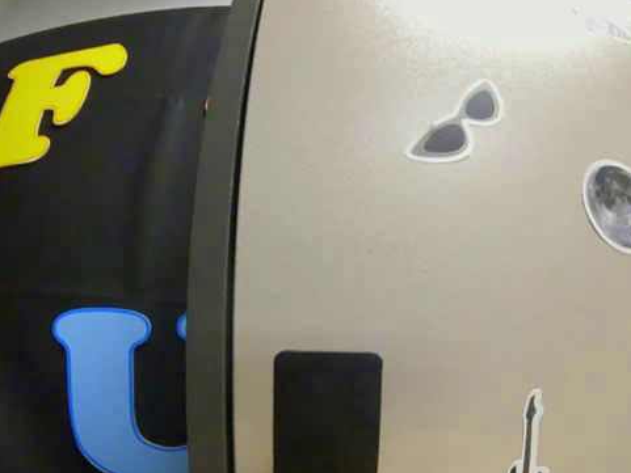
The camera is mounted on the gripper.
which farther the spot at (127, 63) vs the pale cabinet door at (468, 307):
The spot at (127, 63).
